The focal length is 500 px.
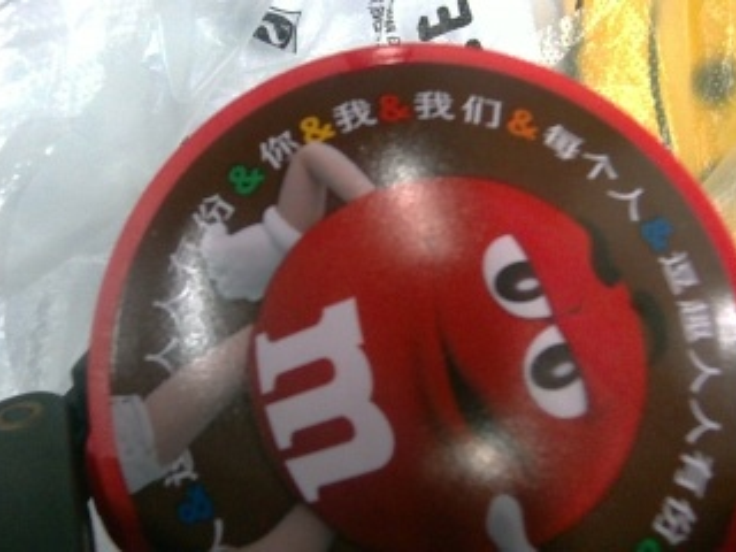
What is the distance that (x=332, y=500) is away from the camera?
4.0 centimetres

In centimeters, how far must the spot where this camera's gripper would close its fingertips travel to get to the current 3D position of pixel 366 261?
7.0

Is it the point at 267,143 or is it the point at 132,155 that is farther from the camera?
the point at 132,155

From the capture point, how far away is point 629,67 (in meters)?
0.119

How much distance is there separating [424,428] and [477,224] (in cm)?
1.8

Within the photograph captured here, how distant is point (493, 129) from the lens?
4.6 centimetres

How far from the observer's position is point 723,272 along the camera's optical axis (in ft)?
0.154

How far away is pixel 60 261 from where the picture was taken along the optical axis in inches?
3.28

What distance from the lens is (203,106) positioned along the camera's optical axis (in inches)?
4.65

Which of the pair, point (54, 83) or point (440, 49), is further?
point (54, 83)

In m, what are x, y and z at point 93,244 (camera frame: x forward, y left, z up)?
(0.090, 0.051, 0.006)

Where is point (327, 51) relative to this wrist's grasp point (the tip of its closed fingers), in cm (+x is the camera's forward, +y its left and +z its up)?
(0.8, 1.1, 6.1)

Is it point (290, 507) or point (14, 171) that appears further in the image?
point (14, 171)

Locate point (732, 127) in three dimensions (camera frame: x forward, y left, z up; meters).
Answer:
(0.112, -0.078, 0.032)

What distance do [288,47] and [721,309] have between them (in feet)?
0.357

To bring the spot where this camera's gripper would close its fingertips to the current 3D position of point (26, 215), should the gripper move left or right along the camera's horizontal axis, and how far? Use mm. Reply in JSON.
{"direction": "left", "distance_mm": 56}

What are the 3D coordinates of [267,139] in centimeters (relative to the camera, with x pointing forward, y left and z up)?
(4.5, 0.9, 1.2)

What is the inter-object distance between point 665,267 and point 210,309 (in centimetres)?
4.0

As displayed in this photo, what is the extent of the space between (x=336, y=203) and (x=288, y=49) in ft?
0.308

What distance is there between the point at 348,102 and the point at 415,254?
0.051 feet

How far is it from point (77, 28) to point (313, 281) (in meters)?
0.066

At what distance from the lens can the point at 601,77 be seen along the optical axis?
120 mm

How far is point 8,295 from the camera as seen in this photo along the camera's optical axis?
7.5 cm

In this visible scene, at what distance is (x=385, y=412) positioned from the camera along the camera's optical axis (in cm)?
4.1
